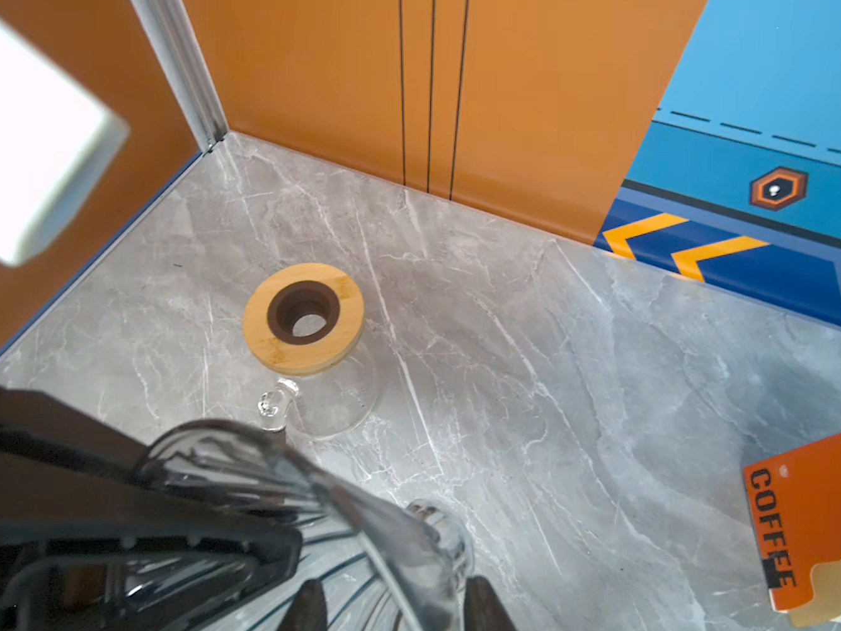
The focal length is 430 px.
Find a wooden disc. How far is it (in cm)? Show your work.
Position in the image: (309, 287)
Opposite edges: (249, 347), (360, 291)
Apparent span = √((360 - 249)² + (347 - 291)²) = 124 px
Actual span ≈ 9.8 cm
Depth = focal length · actual span / apparent span = 430 · 9.8 / 124 = 34.0 cm
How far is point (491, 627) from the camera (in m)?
0.076
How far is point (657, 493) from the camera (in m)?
0.391
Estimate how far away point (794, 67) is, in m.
0.350
